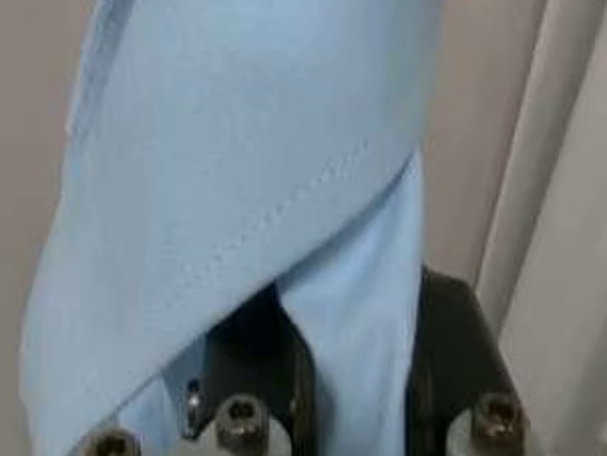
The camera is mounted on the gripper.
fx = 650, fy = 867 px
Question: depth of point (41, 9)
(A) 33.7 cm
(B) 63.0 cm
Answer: (A)

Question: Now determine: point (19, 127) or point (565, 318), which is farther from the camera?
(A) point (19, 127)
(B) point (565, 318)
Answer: (B)

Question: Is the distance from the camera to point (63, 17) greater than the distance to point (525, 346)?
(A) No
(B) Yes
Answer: (A)

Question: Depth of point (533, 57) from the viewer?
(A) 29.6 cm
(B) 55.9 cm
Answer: (B)

